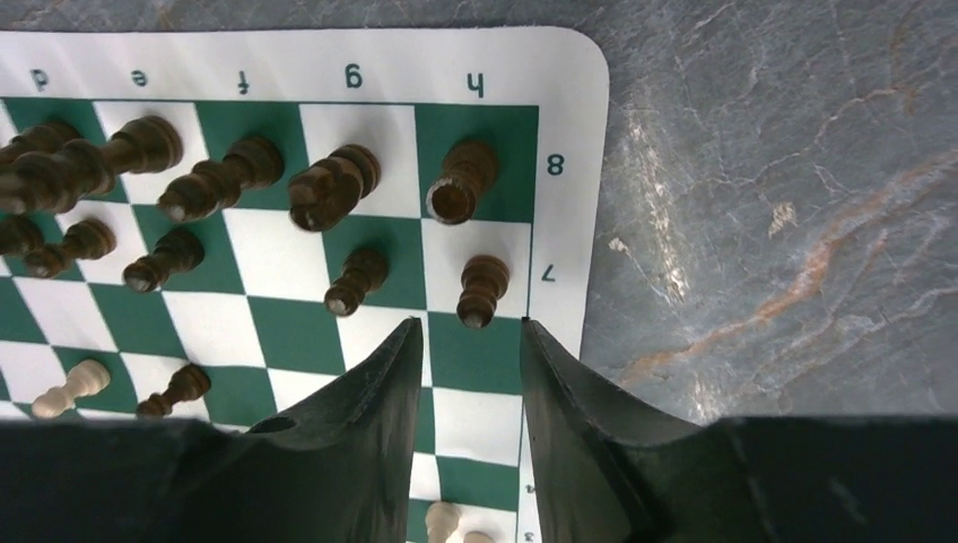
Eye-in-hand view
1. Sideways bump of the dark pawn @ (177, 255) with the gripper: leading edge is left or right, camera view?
left
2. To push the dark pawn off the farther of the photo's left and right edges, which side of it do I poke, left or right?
left
